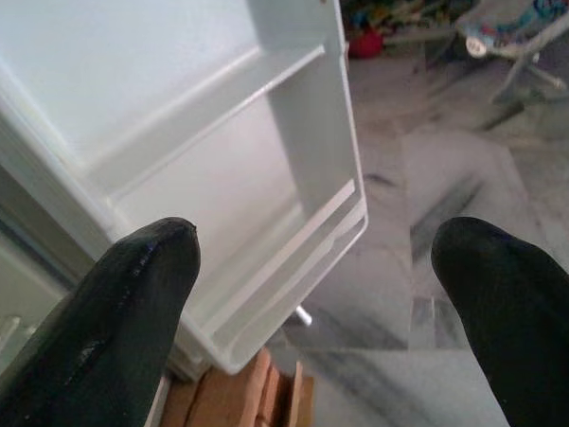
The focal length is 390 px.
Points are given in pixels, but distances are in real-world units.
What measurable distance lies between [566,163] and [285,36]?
0.991 metres

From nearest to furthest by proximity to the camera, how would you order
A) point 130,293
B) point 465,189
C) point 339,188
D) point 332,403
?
1. point 130,293
2. point 339,188
3. point 332,403
4. point 465,189

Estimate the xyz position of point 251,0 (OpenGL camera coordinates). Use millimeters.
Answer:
(-39, 249, -447)

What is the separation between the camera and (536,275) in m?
0.069

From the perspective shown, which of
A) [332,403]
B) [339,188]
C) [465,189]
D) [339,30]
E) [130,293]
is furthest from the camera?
[465,189]

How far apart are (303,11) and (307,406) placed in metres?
0.706

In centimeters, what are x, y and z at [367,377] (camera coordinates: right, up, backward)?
(17.4, -34.2, -80.4)

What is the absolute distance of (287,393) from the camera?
0.764m

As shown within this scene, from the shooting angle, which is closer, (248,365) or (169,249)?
(169,249)

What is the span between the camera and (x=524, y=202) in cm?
99.9

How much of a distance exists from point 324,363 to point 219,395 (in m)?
0.277

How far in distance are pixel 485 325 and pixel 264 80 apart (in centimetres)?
39.8

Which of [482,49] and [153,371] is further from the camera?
[482,49]

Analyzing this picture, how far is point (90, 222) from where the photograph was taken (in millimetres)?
356

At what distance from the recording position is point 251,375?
66.2cm

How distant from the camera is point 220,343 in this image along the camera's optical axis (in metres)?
0.537

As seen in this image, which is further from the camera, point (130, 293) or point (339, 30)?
point (339, 30)

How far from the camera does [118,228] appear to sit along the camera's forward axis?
1.219 ft

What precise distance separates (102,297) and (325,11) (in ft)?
1.468

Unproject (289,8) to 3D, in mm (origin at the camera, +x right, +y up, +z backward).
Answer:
(6, 239, -447)

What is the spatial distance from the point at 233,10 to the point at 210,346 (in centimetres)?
40.3

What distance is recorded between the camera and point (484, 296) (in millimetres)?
82

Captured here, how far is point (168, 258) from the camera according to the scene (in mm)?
82
